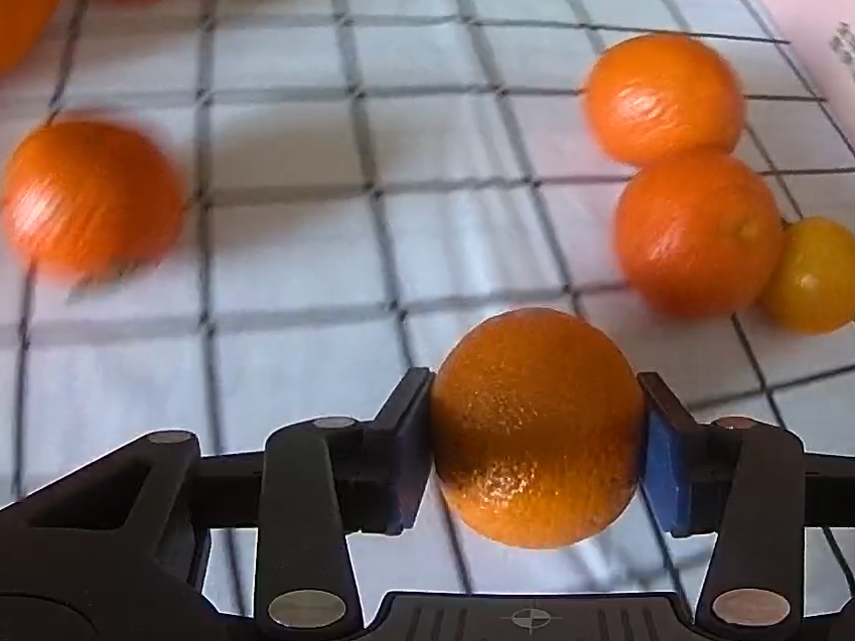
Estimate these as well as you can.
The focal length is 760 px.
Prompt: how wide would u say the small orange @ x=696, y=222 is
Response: 0.044 metres

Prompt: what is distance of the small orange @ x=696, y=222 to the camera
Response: 0.181 metres

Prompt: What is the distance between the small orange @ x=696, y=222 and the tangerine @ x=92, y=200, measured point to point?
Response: 0.139 metres

